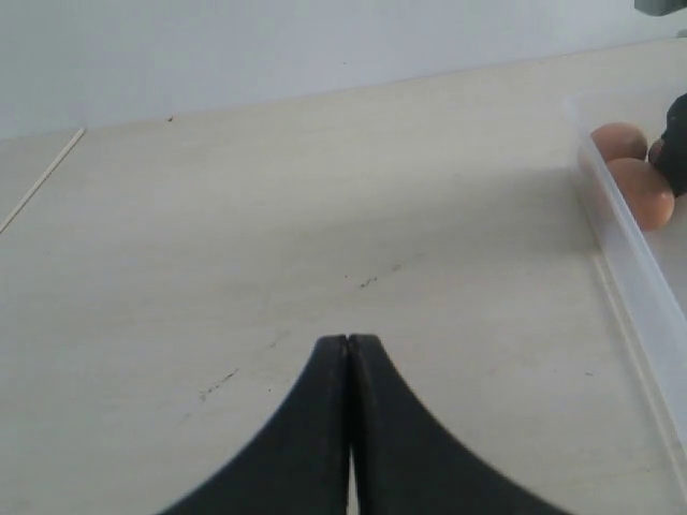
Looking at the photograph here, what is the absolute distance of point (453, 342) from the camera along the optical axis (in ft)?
1.048

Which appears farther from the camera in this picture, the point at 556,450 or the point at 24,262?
the point at 24,262

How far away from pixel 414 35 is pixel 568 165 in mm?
263

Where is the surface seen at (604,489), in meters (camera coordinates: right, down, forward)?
(0.118, 0.115, 0.239)

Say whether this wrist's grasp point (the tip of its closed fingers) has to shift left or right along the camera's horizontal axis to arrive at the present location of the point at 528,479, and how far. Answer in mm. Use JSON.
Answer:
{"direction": "right", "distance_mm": 86}

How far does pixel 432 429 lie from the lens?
80mm

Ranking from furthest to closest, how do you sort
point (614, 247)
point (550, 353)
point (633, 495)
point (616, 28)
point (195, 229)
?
1. point (616, 28)
2. point (195, 229)
3. point (614, 247)
4. point (550, 353)
5. point (633, 495)

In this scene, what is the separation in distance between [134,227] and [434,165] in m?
0.278

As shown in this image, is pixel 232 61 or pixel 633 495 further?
pixel 232 61

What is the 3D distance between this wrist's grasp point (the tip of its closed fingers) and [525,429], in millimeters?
187

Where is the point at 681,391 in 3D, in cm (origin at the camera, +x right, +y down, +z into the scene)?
(16.3, 7.6, 25.6)

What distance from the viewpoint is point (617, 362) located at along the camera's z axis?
29.2cm

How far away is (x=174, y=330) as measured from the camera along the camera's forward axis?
366mm

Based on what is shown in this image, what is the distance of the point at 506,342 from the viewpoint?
1.028ft

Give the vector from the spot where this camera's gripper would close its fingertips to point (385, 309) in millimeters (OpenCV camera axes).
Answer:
(28, 19, 231)

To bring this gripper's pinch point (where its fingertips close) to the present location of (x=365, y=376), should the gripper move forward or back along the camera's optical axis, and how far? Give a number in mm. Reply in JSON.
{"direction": "back", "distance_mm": 23}

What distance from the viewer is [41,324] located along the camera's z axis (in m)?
0.393

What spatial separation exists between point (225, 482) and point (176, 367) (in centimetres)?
29.3

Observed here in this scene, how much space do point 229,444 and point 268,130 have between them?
1.278 ft

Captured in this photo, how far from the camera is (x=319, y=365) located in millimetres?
100

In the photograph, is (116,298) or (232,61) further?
(232,61)

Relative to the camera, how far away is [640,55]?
60.1cm

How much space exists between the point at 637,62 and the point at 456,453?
64.2 centimetres

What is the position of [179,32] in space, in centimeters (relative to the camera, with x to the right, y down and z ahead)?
(-18.7, -23.3, 61.7)

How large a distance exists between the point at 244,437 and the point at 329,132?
36.2 cm

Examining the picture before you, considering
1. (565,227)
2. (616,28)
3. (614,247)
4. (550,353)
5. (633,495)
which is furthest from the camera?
(616,28)

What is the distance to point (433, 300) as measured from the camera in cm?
35.0
